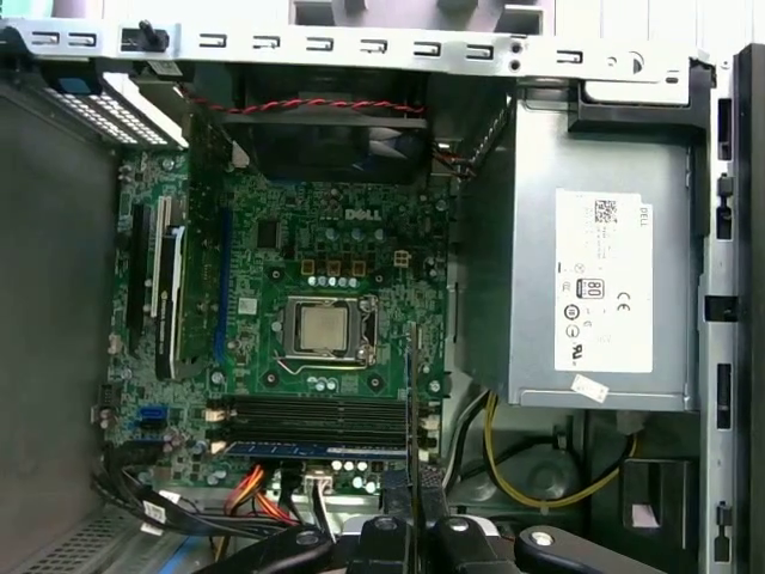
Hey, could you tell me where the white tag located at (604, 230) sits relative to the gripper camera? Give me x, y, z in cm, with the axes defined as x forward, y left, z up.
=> [20.5, -9.7, 2.7]
